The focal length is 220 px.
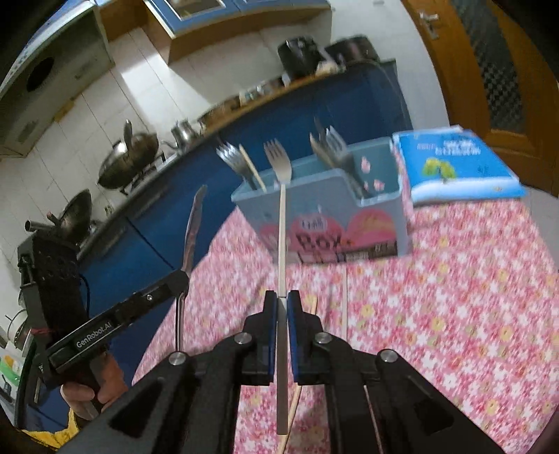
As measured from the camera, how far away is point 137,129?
2.633ft

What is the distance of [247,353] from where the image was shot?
7.3 cm

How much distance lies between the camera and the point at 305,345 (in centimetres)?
7.7

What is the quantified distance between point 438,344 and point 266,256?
28.3 cm

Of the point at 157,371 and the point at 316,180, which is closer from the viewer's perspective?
the point at 157,371

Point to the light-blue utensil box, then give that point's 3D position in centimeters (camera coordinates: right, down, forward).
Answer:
(370, 222), at (8.9, -2.0, 19.7)

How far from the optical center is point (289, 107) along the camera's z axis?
0.681 meters

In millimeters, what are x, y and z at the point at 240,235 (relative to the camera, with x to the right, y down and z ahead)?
(-76, -14, 407)

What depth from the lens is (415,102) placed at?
96.1 cm

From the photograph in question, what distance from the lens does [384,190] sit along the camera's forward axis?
0.226 m

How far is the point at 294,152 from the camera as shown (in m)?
0.755

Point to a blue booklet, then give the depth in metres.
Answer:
[453, 165], 0.244 metres

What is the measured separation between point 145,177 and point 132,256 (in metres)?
0.325

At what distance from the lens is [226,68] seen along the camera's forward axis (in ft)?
2.973

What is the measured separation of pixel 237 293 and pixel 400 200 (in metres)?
0.239

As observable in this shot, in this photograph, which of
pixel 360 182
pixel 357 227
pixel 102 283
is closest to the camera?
pixel 357 227

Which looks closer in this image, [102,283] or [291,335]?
[291,335]

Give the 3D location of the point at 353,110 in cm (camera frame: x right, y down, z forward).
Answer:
(34.8, -62.9, 83.1)

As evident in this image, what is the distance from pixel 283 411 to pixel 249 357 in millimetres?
51

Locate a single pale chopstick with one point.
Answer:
(281,244)
